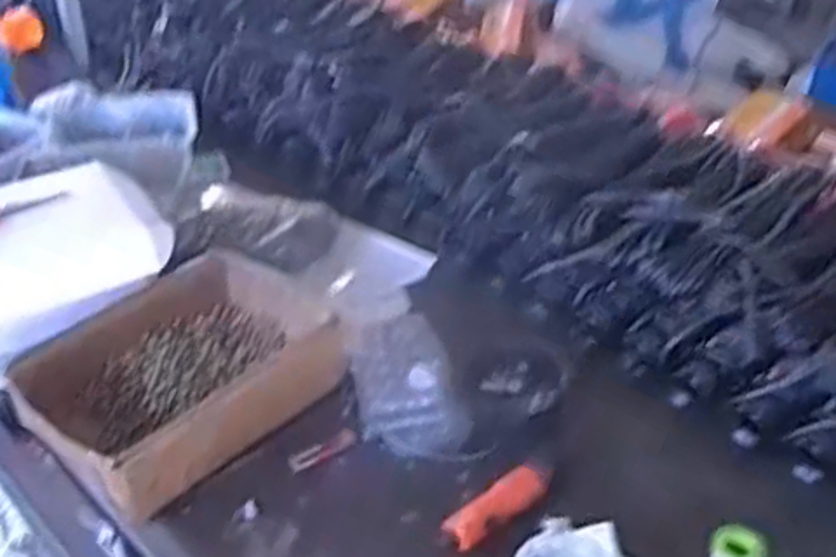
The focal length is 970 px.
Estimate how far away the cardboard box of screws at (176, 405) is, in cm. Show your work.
Edges: (59, 461), (308, 288)
Actual span ~ 36.8 cm
Apparent span = sqrt((308 - 59)**2 + (461 - 288)**2) = 303 px
Distance = focal length * actual span / apparent span = 970 * 36.8 / 303 = 117.8 cm
